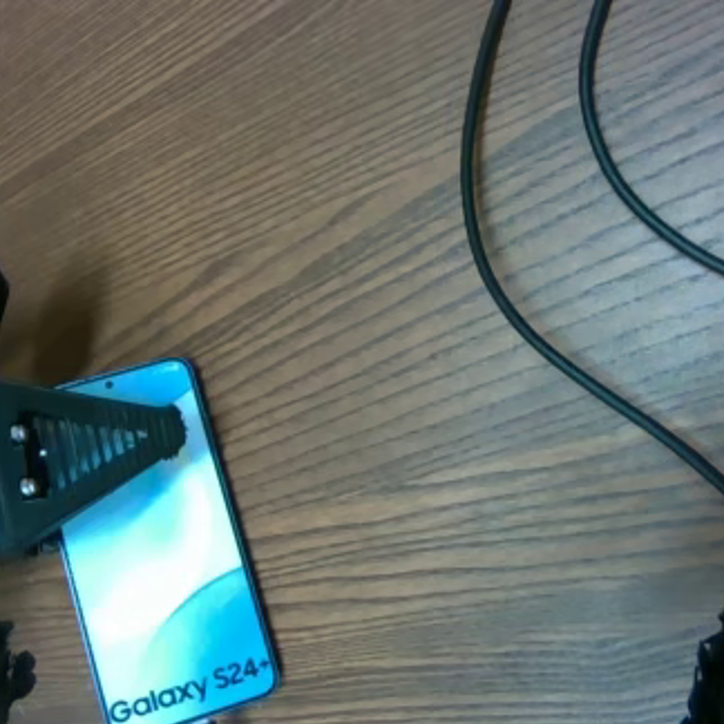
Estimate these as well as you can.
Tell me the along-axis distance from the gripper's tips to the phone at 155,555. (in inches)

7.7 inches.

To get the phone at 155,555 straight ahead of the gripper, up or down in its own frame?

Down.

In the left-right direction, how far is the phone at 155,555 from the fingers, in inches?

3.6 inches left.

